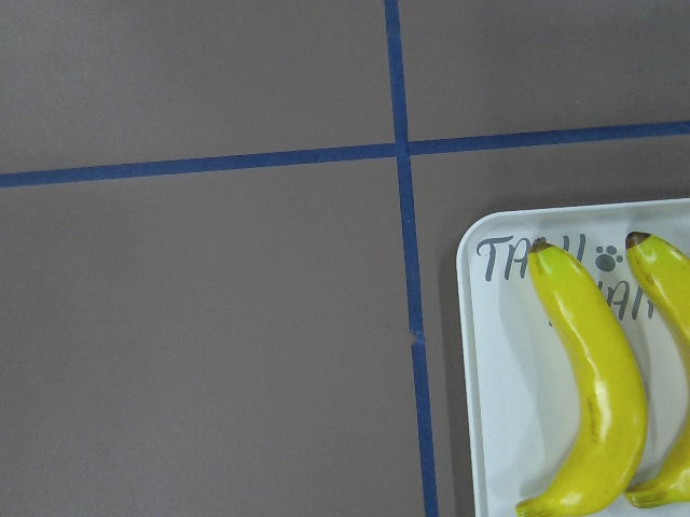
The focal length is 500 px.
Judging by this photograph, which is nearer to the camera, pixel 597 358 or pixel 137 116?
pixel 597 358

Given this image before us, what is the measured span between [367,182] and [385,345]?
4.63 inches

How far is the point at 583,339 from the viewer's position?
33.0 centimetres

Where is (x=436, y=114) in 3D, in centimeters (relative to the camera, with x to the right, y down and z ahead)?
(6.5, -10.5, 35.9)

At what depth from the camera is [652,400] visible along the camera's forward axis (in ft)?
1.198

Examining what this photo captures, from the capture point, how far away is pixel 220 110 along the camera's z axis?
1.177 ft

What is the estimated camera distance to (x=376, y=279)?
36.0cm

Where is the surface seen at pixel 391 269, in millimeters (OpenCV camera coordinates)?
(33, 6, 360)

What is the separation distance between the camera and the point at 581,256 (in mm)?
360

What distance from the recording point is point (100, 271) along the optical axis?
1.182 feet

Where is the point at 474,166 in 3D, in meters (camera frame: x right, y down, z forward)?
(0.093, -0.068, 0.359)

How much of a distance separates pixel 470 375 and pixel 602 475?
10.7 cm

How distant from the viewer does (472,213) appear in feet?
1.180

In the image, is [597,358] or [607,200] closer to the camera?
[597,358]

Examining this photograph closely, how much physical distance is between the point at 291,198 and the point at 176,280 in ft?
0.334

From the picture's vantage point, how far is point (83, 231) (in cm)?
36.0

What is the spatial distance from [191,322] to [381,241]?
0.148 metres

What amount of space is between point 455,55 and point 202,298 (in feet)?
0.826

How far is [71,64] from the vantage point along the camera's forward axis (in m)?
0.358

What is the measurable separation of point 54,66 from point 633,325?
458mm
